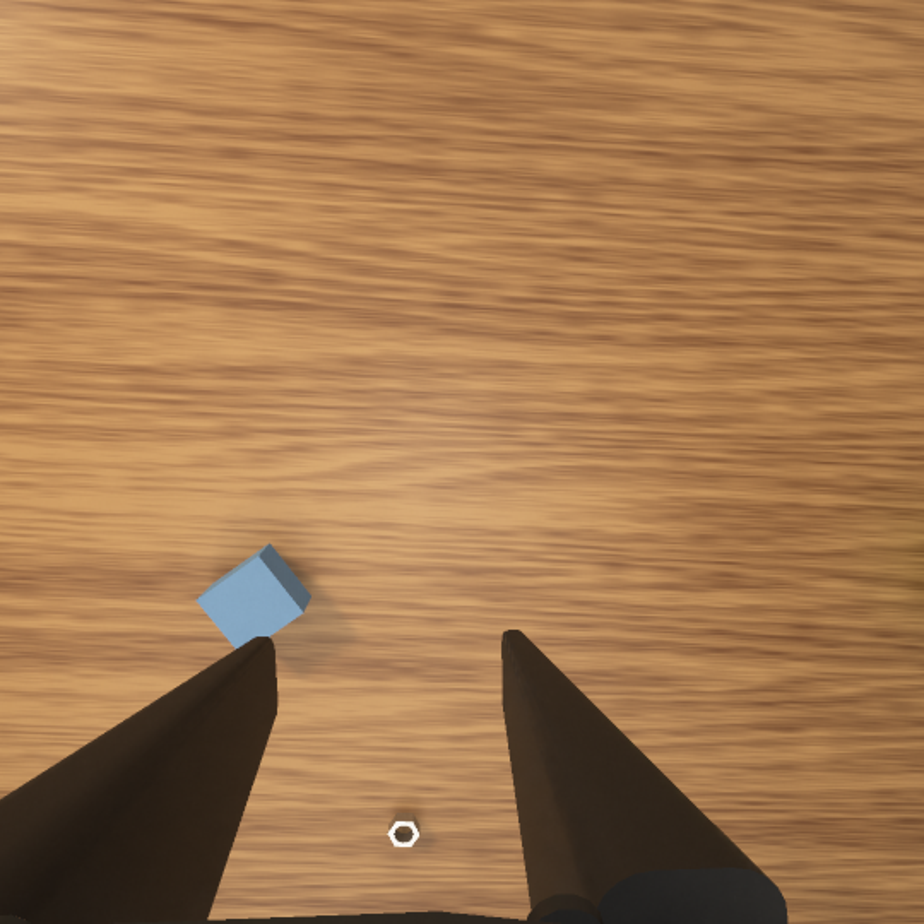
The gripper, to aim squarely at the nut at (404,837), must move in the image down.
Lining the jaws up with point (806,880) requires a translation of 143 mm to the right and 137 mm down.
Measured against the claw, the block at (255,598) lies left.
